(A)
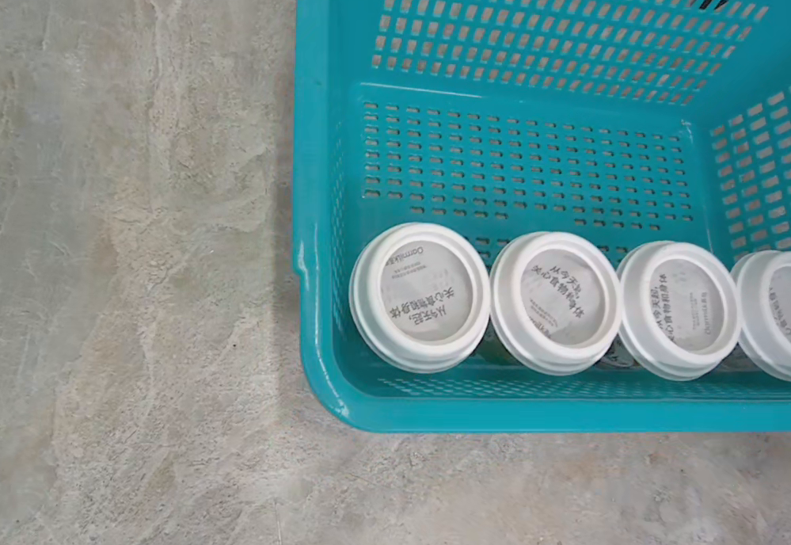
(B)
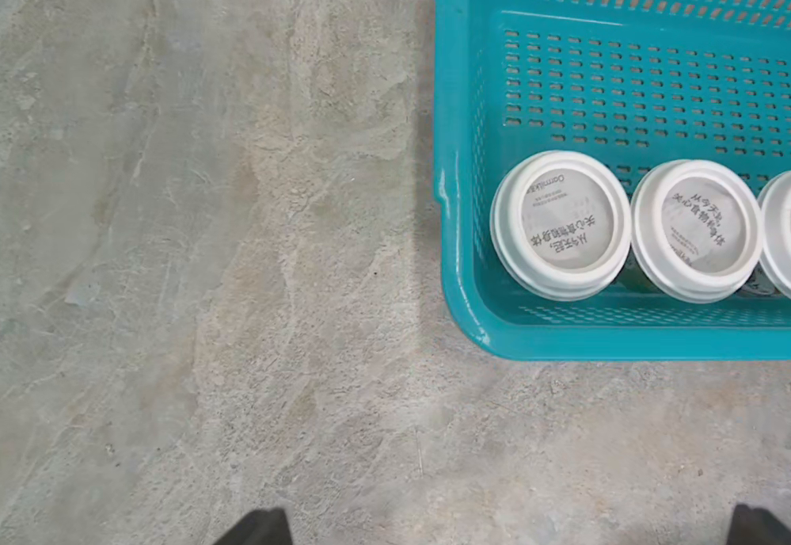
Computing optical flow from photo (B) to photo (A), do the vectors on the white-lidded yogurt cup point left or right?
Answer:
left
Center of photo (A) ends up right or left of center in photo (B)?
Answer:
right
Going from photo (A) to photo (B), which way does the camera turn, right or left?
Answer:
left
